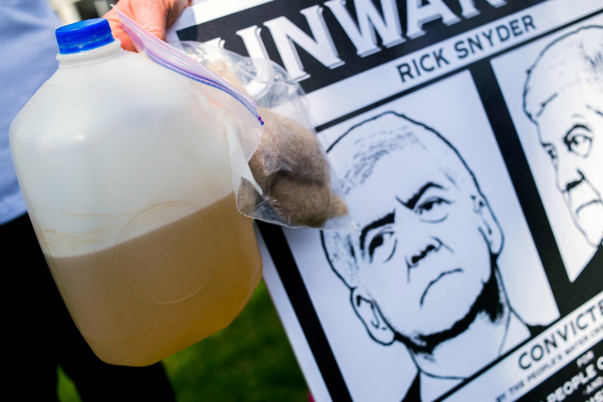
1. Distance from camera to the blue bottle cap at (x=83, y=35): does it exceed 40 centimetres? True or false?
true
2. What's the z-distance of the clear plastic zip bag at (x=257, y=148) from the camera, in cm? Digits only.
53.4
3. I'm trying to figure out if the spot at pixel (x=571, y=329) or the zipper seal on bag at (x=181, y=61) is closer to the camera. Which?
zipper seal on bag at (x=181, y=61)
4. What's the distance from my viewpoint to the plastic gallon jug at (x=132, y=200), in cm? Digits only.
50.2
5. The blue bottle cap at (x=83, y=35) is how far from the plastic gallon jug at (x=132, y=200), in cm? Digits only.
11.8
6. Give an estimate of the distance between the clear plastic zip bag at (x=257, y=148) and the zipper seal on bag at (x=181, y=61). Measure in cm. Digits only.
8.3
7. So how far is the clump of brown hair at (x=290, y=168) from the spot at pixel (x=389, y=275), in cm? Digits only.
16.5
